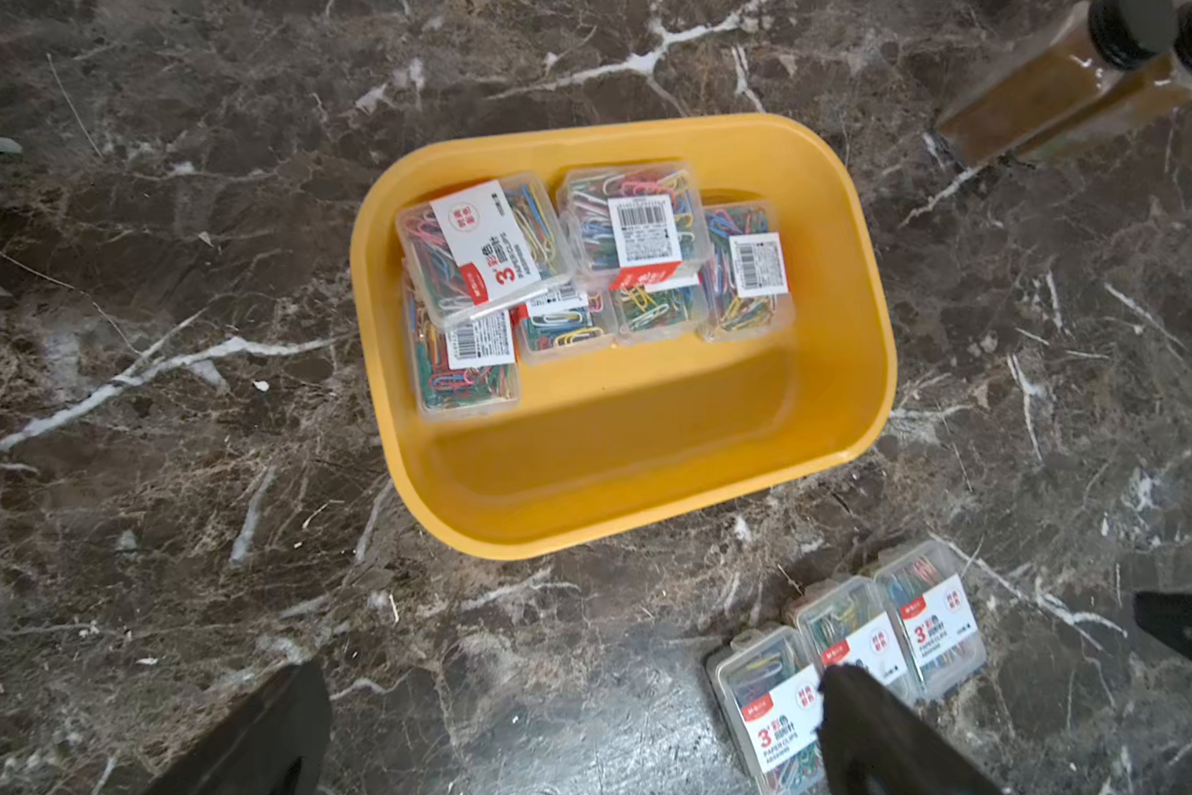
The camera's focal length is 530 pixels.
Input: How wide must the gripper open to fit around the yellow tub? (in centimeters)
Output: Approx. 16.3 cm.
